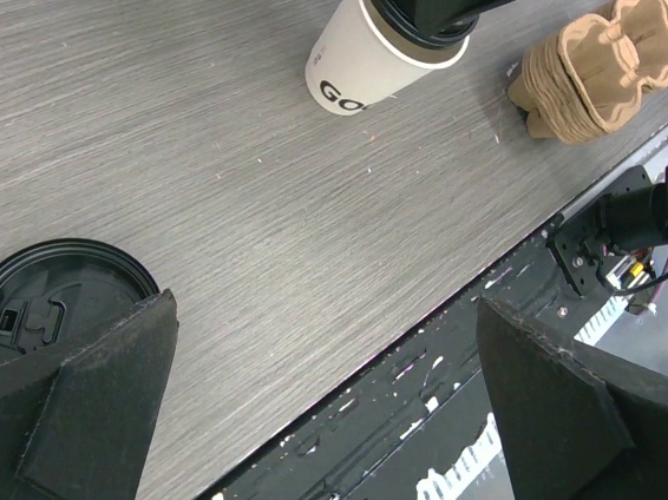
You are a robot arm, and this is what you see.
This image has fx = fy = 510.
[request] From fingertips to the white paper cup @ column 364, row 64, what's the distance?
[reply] 23.4 cm
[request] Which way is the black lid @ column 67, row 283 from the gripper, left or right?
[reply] left
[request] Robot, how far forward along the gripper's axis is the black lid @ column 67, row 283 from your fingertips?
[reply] 7.8 cm
